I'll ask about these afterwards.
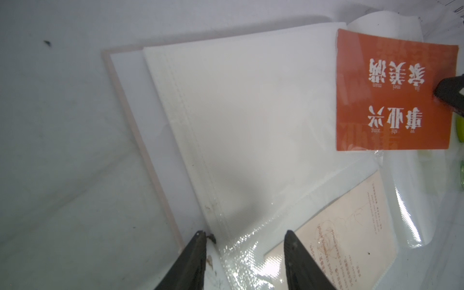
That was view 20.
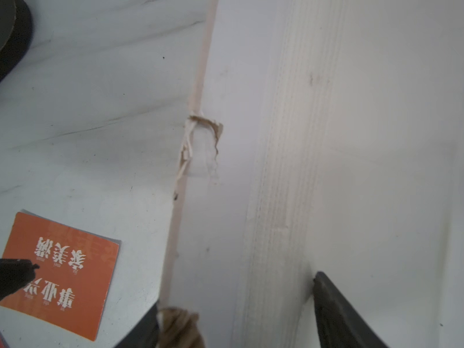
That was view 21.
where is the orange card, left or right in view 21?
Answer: left
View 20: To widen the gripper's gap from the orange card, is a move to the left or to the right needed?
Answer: left
